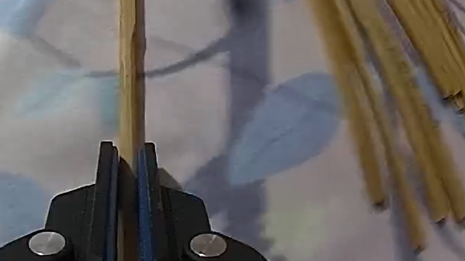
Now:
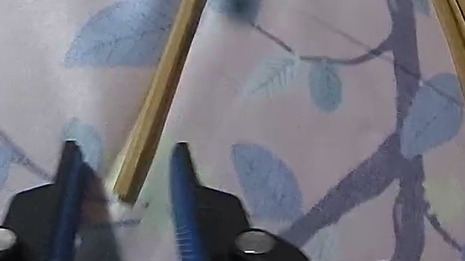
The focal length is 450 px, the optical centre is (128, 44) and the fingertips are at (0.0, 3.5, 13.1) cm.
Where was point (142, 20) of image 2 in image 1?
out of view
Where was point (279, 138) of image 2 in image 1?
[46, 167]
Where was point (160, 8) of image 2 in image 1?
out of view
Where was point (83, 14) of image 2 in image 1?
out of view
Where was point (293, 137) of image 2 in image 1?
[66, 165]
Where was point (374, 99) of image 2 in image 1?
[192, 115]
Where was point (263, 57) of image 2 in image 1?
[37, 74]
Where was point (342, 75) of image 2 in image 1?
[145, 89]
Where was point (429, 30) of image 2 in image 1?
[291, 21]
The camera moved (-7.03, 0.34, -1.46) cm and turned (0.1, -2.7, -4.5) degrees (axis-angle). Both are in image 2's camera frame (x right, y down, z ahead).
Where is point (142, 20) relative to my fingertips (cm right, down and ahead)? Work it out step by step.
Same point in image 1: out of view, so can't triangulate
Estimated depth ≈ 15.6 cm
Right of the camera = (x − centre x) × depth / focal length = (142 − 128) × 15.6 / 450 = 0.5 cm
Down from the camera = (y − centre y) × depth / focal length = (20 − 44) × 15.6 / 450 = -0.8 cm
From the fingertips = (right, down, depth) − fingertips = (0.5, -0.8, 15.6) − (0.0, 3.5, 13.1) = (0.5, -4.3, 2.5) cm
Between the fingers? no
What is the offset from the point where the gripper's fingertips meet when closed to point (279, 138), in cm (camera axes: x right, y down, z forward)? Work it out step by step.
Same point in image 1: (46, 167)
Lens distortion: noticeable, but triangulation still works here
Without the rotation = (46, 167) rotated by (-0.1, 2.7, 4.5) degrees = (58, 161)
Disparity in x = 58 − 279 = -221 px
Pixels from centre = 58 − 128 = -70 px
Depth = (focal length × move right − pixels from centre × move ahead) / disparity = (450 × (-7.03) − (-70) × (-1.46)) / (-221) = (-3163.5 − 102.2) / (-221) = -3265.7 / (-221) = 14.8 cm
Right of the camera ≈ 5.2 cm
Down from the camera ≈ 3.3 cm
From the fingertips = (right, down, depth) − fingertips = (5.2, 3.3, 14.8) − (0.0, 3.5, 13.1) = (5.2, -0.2, 1.7) cm
Between the fingers? no
